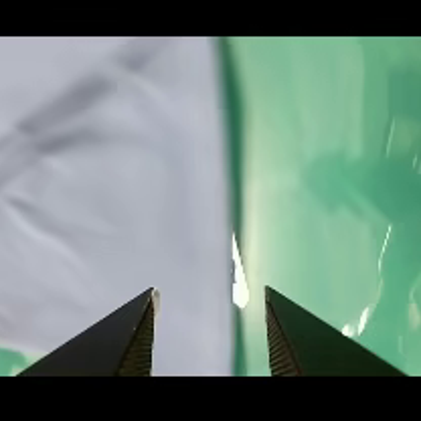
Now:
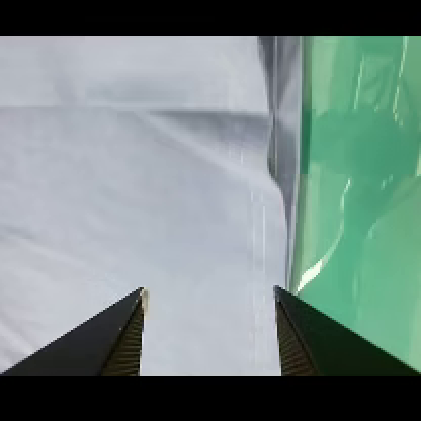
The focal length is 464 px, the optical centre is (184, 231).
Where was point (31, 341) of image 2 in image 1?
[53, 329]
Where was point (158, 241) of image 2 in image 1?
[162, 191]
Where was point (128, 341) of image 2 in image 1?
on the gripper
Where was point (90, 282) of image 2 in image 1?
[102, 251]
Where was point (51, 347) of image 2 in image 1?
on the gripper
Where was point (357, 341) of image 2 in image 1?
on the gripper
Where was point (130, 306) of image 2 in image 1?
on the gripper
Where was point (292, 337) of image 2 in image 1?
on the gripper
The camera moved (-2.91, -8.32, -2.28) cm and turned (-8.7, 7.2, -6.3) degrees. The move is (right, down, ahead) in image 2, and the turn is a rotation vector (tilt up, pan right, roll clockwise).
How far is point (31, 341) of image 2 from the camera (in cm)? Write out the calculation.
In image 1: (53, 329)
Lens distortion: small
Without the rotation = (53, 329) rotated by (8.7, -7.2, 6.3) degrees = (-16, 241)
Disparity in y = 241 − 341 = -100 px
Pixels from centre = 241 − 231 = 10 px
Depth = (focal length × move down − pixels from centre × move ahead) ÷ disparity = (464 × (-8.32) − 10 × (-2.28)) ÷ (-100) = (-3860.48 − (-22.8)) ÷ (-100) = -3837.68 ÷ (-100) = 38.4 cm
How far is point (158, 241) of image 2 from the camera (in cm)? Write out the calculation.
In image 1: (162, 191)
Lens distortion: small
Without the rotation = (162, 191) rotated by (8.7, -7.2, 6.3) degrees = (110, 112)
Disparity in y = 112 − 241 = -129 px
Pixels from centre = 112 − 231 = -119 px
Depth = (focal length × move down − pixels from centre × move ahead) ÷ disparity = (464 × (-8.32) − (-119) × (-2.28)) ÷ (-129) = (-3860.48 − 271.32) ÷ (-129) = -4131.8 ÷ (-129) = 32.0 cm
